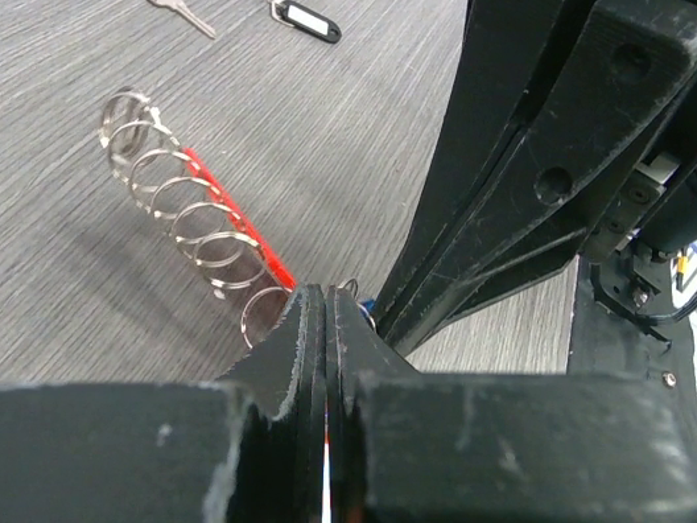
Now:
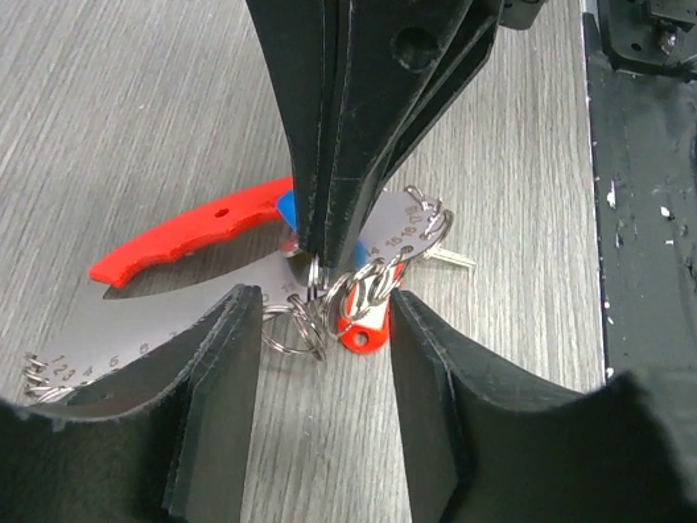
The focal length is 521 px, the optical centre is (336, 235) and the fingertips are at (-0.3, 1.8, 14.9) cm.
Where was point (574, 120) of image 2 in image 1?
[560, 327]
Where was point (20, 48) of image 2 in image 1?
[139, 55]
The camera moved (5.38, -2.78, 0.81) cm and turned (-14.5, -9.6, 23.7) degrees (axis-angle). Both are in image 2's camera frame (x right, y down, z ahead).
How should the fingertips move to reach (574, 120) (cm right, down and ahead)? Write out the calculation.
Match in image 1: (560, 327)
Lens distortion: small
Corrected for the turn = (560, 327) rotated by (14.5, 9.6, -23.7) degrees = (666, 72)
Disparity in x = 666 - 574 = 92 px
Pixels from centre = 666 - 336 = 330 px
Depth = (focal length * move right - pixels from centre * move ahead) / disparity = (521 * 5.38 - 330 * 0.81) / 92 = (2802.98 - 267.3) / 92 = 2535.68 / 92 = 27.6 cm
Right of the camera = (x - centre x) * depth / focal length = (574 - 336) * 27.6 / 521 = 12.6 cm
Down from the camera = (y - centre y) * depth / focal length = (120 - 235) * 27.6 / 521 = -6.1 cm
Offset = (right, down, depth) - fingertips = (12.6, -6.1, 27.6) - (-0.3, 1.8, 14.9) = (12.9, -7.9, 12.7) cm
Is that point where the fingertips would close? no
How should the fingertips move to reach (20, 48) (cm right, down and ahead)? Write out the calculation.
Match in image 1: (139, 55)
Lens distortion: small
Corrected for the turn = (139, 55) rotated by (14.5, 9.6, -23.7) degrees = (133, -3)
Disparity in x = 133 - 20 = 113 px
Pixels from centre = 133 - 336 = -203 px
Depth = (focal length * move right - pixels from centre * move ahead) / disparity = (521 * 5.38 - (-203) * 0.81) / 113 = (2802.98 - (-164.43)) / 113 = 2967.41 / 113 = 26.3 cm
Right of the camera: about -16.3 cm
Down from the camera: about -9.6 cm
Offset = (right, down, depth) - fingertips = (-16.3, -9.6, 26.3) - (-0.3, 1.8, 14.9) = (-16.0, -11.4, 11.4) cm
Is that point where the fingertips would close? no
